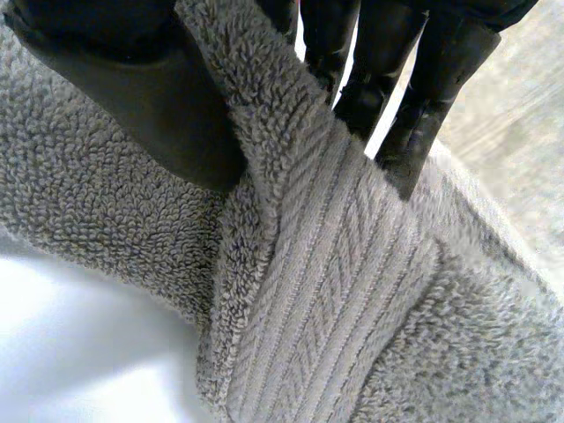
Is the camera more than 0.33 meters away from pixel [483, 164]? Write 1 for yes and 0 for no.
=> 1
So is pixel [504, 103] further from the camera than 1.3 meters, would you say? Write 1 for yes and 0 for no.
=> 0
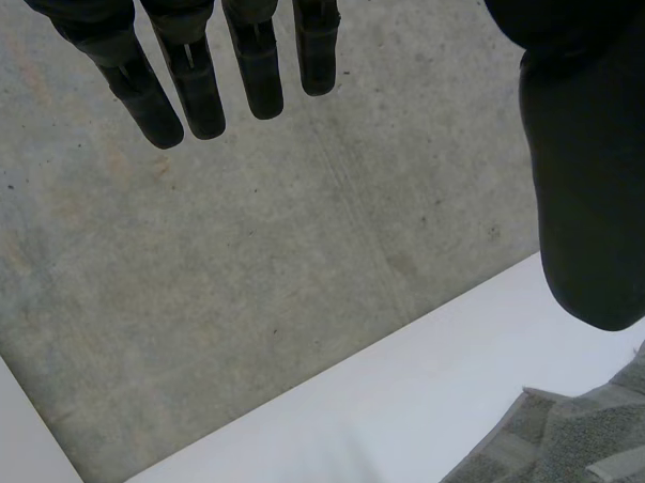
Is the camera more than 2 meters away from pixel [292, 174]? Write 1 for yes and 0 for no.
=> 0
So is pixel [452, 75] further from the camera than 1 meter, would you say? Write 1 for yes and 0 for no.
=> 0
